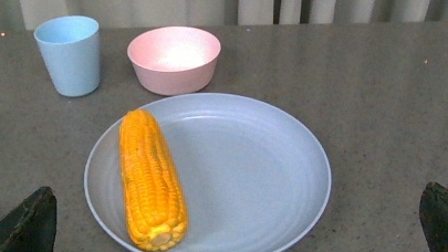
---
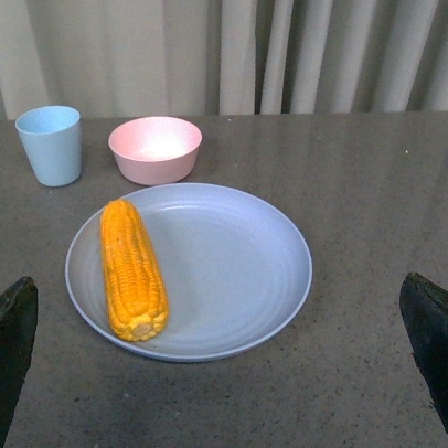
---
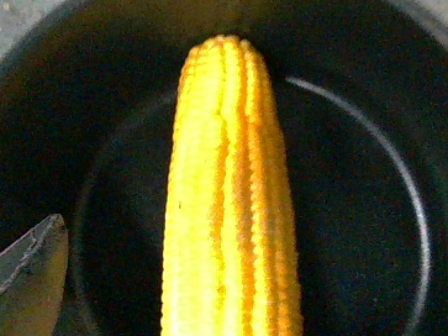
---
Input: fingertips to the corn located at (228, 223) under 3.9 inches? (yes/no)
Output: Yes.
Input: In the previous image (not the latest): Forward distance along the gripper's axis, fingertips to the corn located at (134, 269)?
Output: ~7.9 inches.
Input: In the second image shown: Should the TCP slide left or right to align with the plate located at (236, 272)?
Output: Right.
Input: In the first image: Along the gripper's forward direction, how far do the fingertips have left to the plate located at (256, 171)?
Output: ~10.1 inches.
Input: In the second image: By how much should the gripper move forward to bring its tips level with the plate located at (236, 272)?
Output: ~9.5 inches.
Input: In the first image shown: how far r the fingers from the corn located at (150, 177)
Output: ~10.5 inches.
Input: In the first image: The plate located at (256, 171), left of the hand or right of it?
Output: Right.
